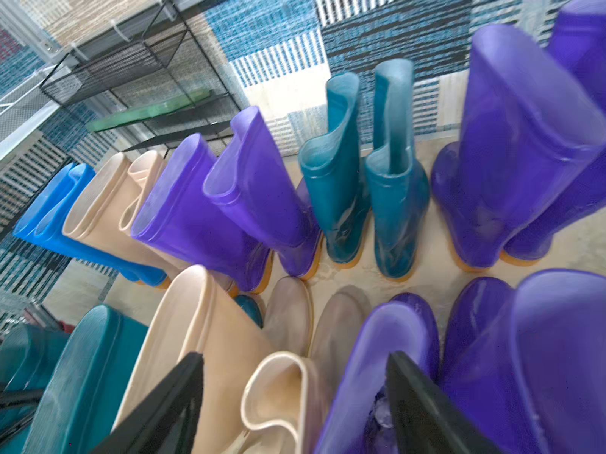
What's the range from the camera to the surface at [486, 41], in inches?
10.0 inches.

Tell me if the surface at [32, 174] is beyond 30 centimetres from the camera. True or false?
True.

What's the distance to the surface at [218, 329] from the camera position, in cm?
22.2 centimetres.

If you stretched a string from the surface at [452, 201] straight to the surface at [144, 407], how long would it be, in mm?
457 millimetres.

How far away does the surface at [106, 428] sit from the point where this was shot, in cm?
22.5 centimetres.

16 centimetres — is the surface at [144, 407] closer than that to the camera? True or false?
True.

